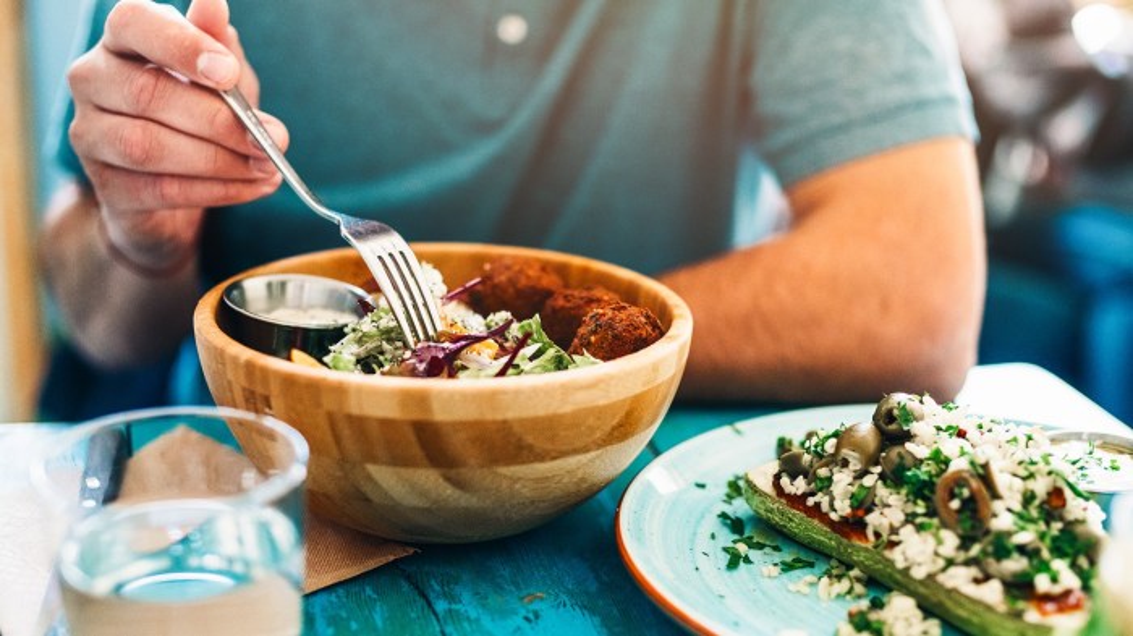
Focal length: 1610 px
1. Held next to each other, which is bigger, the bowl rim seen at (421, 387) or the wooden bowl seen at (455, 423)? Format: JSON
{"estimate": "bowl rim"}
2. What's the biggest dimension of the small metal cup seen at (288, 296)? [mm] Format: JSON
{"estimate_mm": 64}
3. I need the actual distance from the bowl rim seen at (421, 387) to the fork seen at (364, 240), not the on-screen one. [mm] Format: JSON
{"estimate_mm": 155}
4. In three-dimensional space, how far apart are the wooden bowl seen at (455, 423) and the small metal cup seen at (288, 296)? [mm] Format: JSON
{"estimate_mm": 178}
